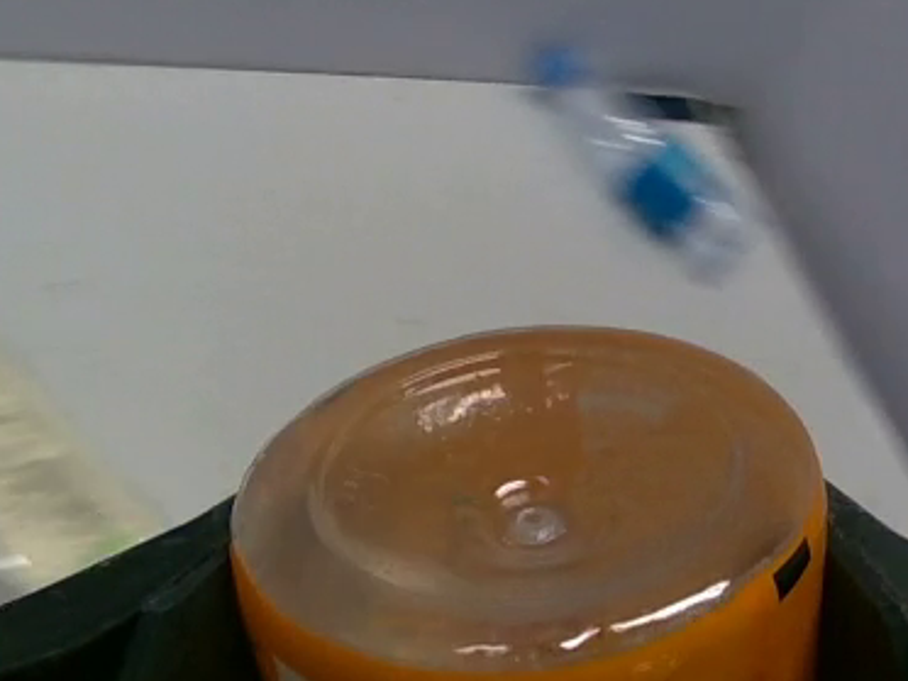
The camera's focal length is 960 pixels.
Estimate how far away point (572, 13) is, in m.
0.76
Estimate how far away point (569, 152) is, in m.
0.81
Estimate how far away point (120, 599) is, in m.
0.09
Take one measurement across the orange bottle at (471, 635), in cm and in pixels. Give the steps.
Physical span ≈ 5.7 cm
Edge pixels: (252, 635), (816, 635)
Span in pixels = 816 − 252 = 564 px
